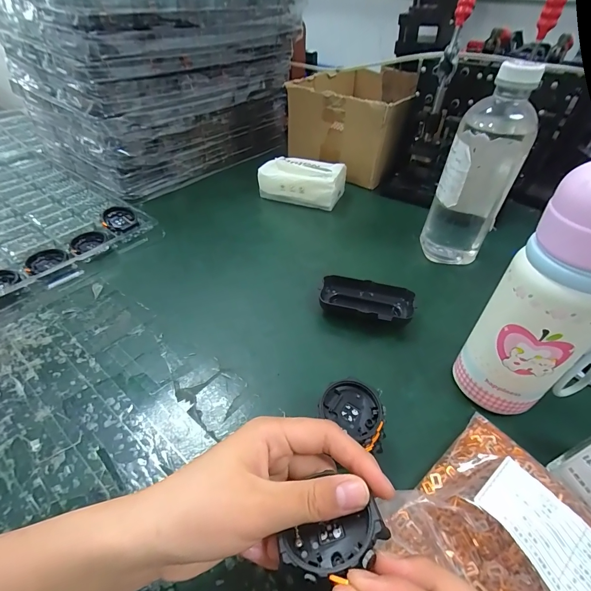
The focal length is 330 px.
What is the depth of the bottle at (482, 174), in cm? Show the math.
Edge pixels: (533, 61), (434, 263)
True size ~ 28.1 cm
Size in pixels = sqrt((533 - 434)**2 + (263 - 61)**2) = 225 px
Depth = focal length * true size / size in pixels = 330 * 28.1 / 225 = 41.2 cm
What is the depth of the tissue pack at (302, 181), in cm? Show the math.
Edge pixels: (257, 177), (344, 187)
True size ~ 16.0 cm
Size in pixels = sqrt((344 - 257)**2 + (187 - 177)**2) = 88 px
Depth = focal length * true size / size in pixels = 330 * 16.0 / 88 = 60.0 cm
